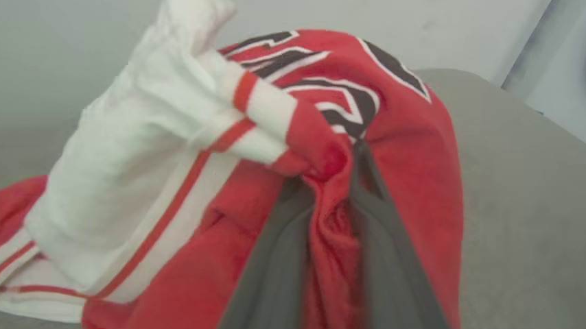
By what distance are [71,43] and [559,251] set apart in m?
0.59

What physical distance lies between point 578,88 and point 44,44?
110.2 cm

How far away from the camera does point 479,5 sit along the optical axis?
2.216 feet

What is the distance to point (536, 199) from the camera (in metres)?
0.33

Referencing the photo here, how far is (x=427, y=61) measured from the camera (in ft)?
2.38

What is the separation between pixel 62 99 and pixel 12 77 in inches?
2.29

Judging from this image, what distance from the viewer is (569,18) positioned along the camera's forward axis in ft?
2.28

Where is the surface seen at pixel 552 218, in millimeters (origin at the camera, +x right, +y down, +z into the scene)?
(265, 58, 314)

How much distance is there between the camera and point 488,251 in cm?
27.2

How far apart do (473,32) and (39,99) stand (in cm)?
83.7

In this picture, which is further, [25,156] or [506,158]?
[506,158]

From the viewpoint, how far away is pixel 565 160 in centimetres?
40.0

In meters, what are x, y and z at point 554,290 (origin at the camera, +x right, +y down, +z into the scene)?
(0.214, 0.107, 0.255)

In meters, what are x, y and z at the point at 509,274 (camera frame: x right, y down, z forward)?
(0.176, 0.092, 0.259)

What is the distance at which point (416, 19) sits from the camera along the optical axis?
0.63 meters

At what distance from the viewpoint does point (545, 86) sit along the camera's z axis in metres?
0.79

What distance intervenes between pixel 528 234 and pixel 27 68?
1.945 feet

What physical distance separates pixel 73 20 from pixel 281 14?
270 millimetres

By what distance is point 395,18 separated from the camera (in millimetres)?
610
